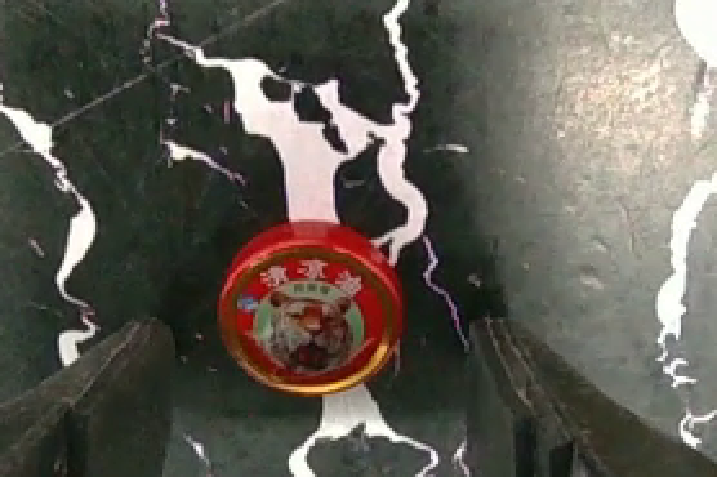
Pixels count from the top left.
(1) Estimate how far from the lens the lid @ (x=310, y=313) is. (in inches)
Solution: 5.6 in.
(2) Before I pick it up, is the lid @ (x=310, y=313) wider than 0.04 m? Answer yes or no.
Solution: No.
